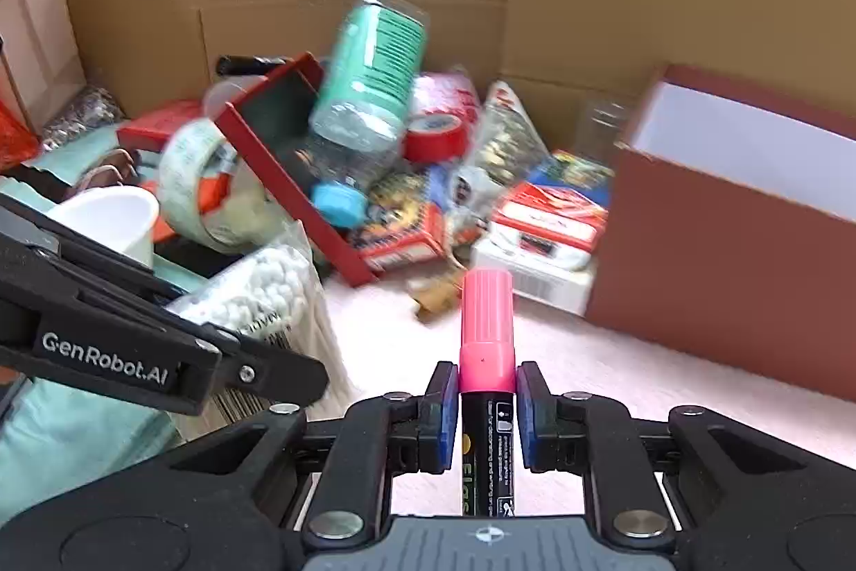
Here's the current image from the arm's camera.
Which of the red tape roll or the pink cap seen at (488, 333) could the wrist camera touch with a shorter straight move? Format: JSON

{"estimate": "the pink cap"}

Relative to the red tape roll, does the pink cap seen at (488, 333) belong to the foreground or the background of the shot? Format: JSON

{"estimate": "the foreground"}

